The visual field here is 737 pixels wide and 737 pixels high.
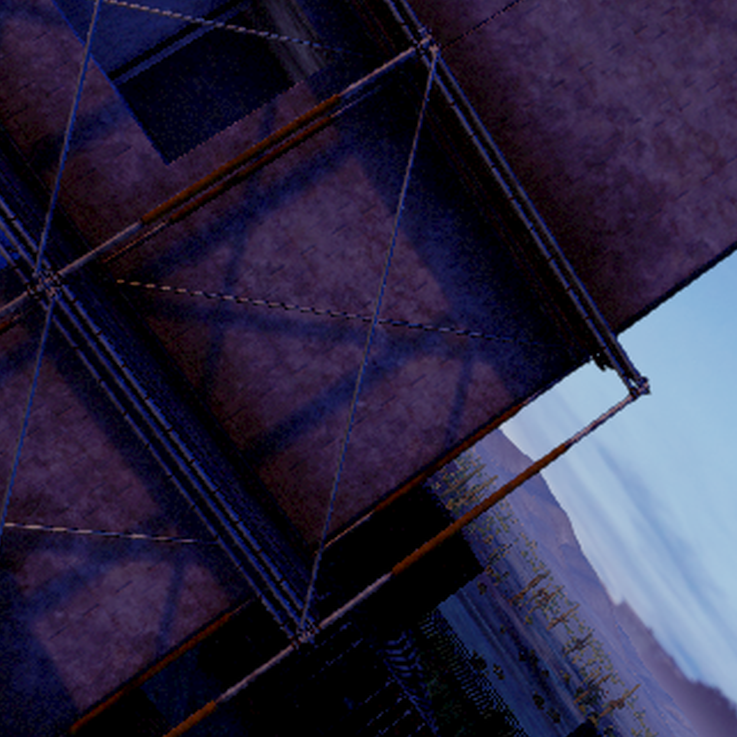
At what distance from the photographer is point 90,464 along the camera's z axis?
28.4 ft

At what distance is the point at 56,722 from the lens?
9.24 meters

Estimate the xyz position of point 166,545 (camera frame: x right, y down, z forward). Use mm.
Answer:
(-2225, 1895, 8938)

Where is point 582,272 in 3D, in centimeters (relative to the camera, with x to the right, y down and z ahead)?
(264, -121, 875)

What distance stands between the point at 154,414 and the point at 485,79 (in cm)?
514

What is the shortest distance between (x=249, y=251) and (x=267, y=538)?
10.0 feet

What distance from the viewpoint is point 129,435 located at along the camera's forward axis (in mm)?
8635

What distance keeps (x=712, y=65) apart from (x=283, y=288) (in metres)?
5.94

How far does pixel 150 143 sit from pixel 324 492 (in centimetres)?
443

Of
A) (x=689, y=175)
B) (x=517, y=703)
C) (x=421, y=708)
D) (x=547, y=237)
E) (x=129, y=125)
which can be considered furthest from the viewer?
(x=517, y=703)

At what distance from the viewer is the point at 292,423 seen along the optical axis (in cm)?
879

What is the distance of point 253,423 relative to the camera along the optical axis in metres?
8.74

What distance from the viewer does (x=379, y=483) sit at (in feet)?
29.7

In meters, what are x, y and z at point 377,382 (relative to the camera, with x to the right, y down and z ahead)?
(0.14, 0.10, 8.78)

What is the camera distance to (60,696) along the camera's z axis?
9.18 m

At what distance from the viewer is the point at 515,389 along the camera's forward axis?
897 cm

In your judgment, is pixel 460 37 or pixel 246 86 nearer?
pixel 460 37

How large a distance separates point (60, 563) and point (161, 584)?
1.11 meters

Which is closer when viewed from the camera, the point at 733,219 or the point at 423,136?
the point at 423,136

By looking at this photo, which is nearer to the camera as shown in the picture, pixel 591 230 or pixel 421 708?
pixel 591 230

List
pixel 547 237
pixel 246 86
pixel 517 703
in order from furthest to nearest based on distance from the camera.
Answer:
pixel 517 703
pixel 246 86
pixel 547 237

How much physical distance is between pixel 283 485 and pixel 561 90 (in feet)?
18.7

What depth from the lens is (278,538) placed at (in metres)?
8.18
